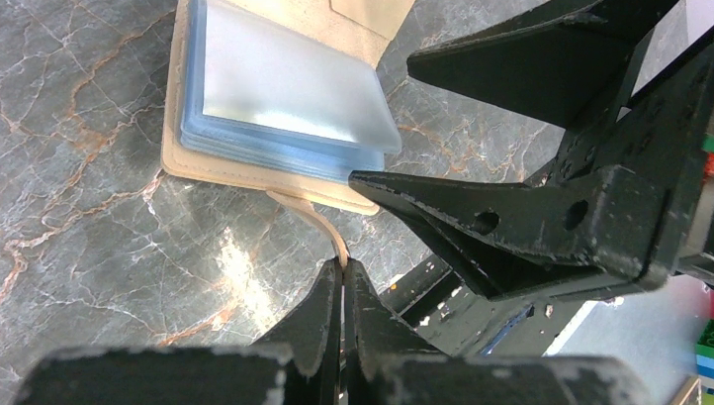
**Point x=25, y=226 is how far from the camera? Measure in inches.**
5.9 inches

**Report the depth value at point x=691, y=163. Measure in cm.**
9.1 centimeters

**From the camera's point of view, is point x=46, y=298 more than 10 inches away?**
Nope

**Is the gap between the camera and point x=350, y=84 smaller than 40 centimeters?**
Yep

